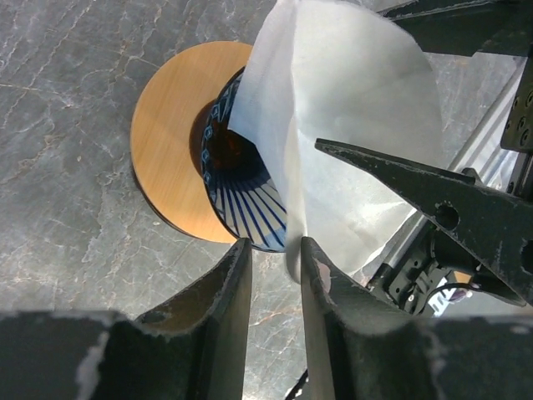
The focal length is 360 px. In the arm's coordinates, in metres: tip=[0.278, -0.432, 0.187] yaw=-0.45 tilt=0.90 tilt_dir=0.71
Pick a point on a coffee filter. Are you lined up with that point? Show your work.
Coffee filter: at (337, 106)
Where the gripper would land if lowered straight down: (216, 222)
Error right in the picture ≈ 0.022 m
Error up in the picture ≈ 0.055 m
Picture right, in the arm's axes = (cos(yaw), sin(yaw)) = (cos(-0.45), sin(-0.45)) = (0.900, -0.435)
Picture up, in the arm's axes = (-sin(yaw), cos(yaw)) = (0.435, 0.900)
Move = error right * picture right + error up * picture up = 0.022 * (0.900, -0.435) + 0.055 * (0.435, 0.900) = (0.044, 0.040) m
Goal = tip + move = (0.278, -0.432) + (0.044, 0.040) = (0.322, -0.392) m
Length of the move = sqrt(0.044^2 + 0.040^2) = 0.059 m
Lined up (within 0.02 m)? 0.059 >= 0.02, so no
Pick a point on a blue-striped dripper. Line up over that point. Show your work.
Blue-striped dripper: at (246, 192)
Where the gripper would land if lowered straight down: (216, 222)
Error right in the picture ≈ 0.012 m
Error up in the picture ≈ 0.018 m
Picture right, in the arm's axes = (cos(yaw), sin(yaw)) = (cos(-0.45), sin(-0.45)) = (0.900, -0.435)
Picture up, in the arm's axes = (-sin(yaw), cos(yaw)) = (0.435, 0.900)
Move = error right * picture right + error up * picture up = 0.012 * (0.900, -0.435) + 0.018 * (0.435, 0.900) = (0.019, 0.011) m
Goal = tip + move = (0.278, -0.432) + (0.019, 0.011) = (0.297, -0.421) m
Length of the move = sqrt(0.019^2 + 0.011^2) = 0.022 m
Lined up already (within 0.02 m)? 0.022 >= 0.02, so no
